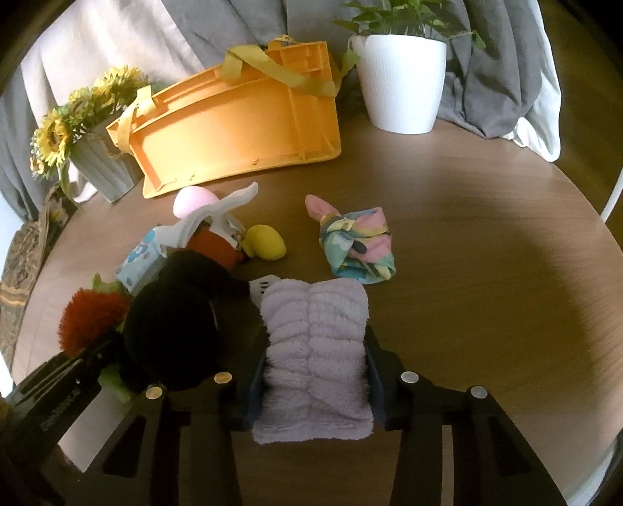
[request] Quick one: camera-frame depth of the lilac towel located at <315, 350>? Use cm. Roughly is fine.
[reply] Estimated at 9 cm.
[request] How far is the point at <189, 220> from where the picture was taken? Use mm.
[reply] 130 mm from the camera.
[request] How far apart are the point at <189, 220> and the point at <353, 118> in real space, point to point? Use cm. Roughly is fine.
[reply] Somewhere around 35 cm.
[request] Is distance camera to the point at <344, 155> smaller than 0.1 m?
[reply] No.
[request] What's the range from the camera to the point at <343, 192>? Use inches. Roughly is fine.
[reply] About 9 in.
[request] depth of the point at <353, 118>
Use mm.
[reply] That's 370 mm.
